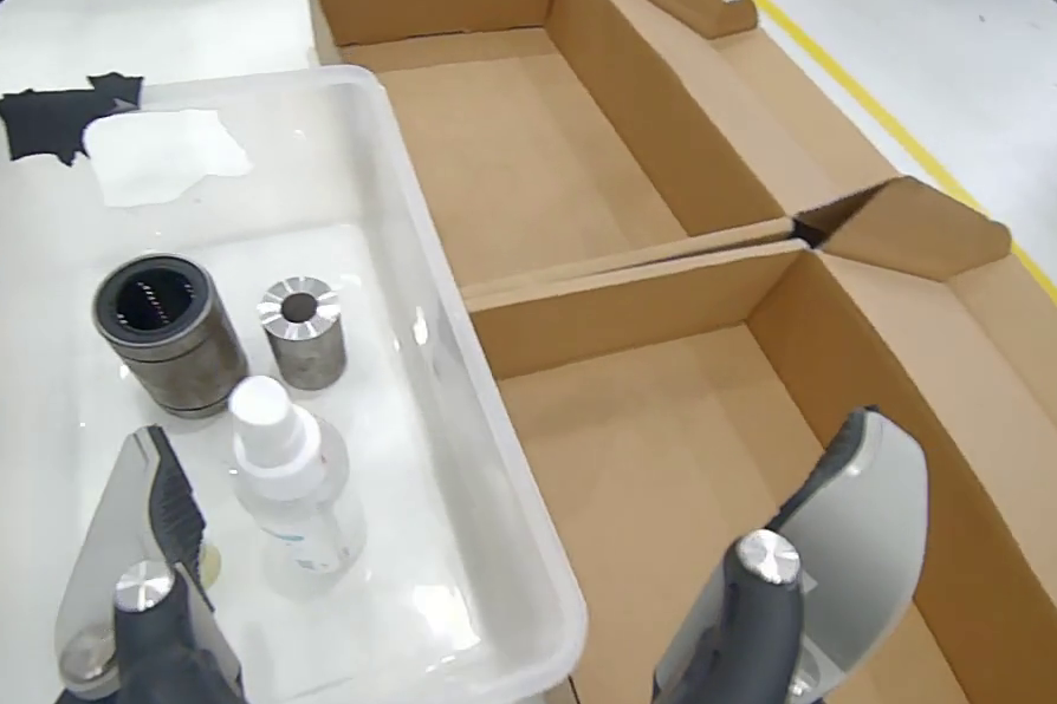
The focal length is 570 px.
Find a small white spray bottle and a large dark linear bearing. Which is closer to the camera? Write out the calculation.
Small white spray bottle: pixel (293, 458), depth ~ 16.9 cm
Large dark linear bearing: pixel (156, 307), depth ~ 27.2 cm
Compare the depths: 16.9 < 27.2
Closer to the camera: small white spray bottle
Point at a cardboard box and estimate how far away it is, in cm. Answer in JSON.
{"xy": [693, 268], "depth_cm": 29.4}
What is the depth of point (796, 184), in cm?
38.3
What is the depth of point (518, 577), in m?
0.210
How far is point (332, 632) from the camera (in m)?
0.256
